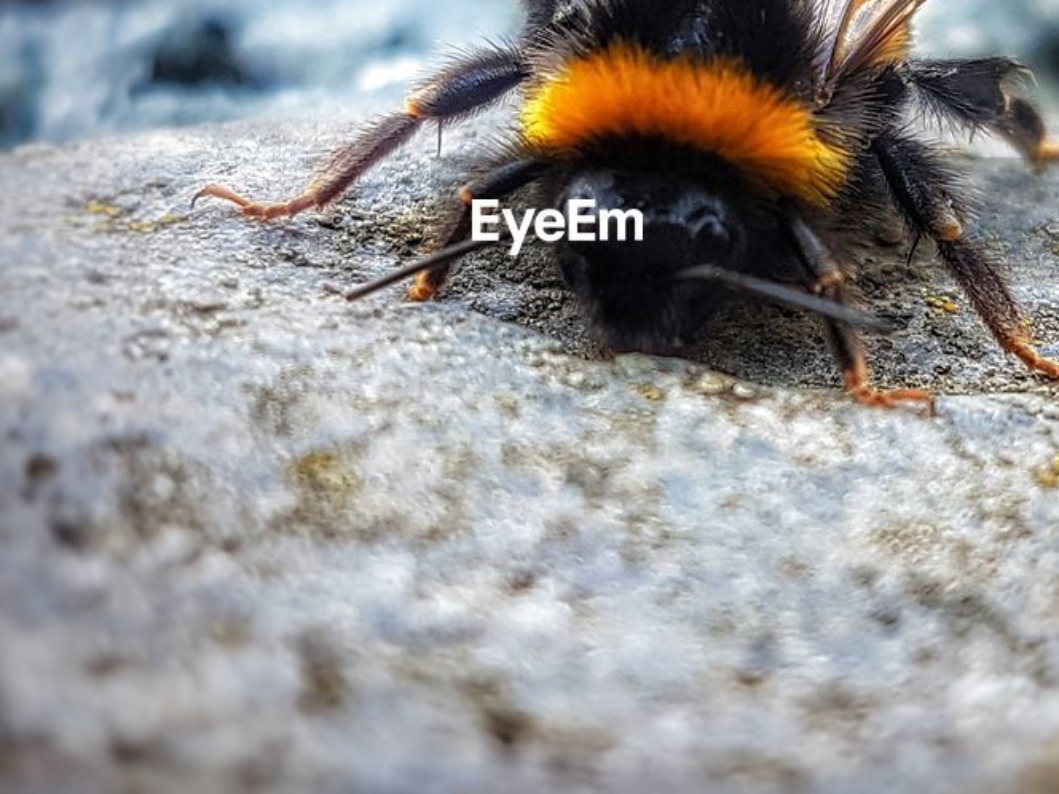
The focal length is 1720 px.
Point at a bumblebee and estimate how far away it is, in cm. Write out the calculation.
Position in the image: (737, 109)
Endpoints: (206, 190), (1023, 75)
Size in the image = √((1023 − 206)² + (190 − 75)²) = 825 px
Actual size ≈ 2.0 cm
Distance from the camera = focal length × actual size ÷ size in the image = 1720 × 2.0 ÷ 825 = 4.2 cm
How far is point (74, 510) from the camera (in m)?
0.031
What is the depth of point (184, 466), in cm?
3.2
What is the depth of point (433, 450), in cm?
3.5
